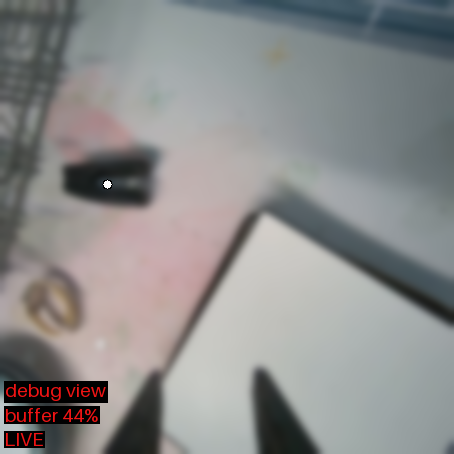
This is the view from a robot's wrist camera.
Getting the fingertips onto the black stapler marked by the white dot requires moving 0.111 m to the left, 0.005 m up and 0.223 m forward.
